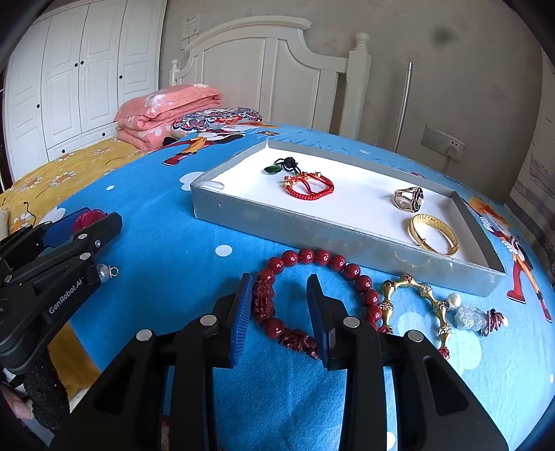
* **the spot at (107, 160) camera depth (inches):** 31
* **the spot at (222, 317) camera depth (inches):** 3
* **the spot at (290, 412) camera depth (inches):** 3
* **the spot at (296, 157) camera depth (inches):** 11
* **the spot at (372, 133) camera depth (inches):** 30
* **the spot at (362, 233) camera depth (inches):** 5
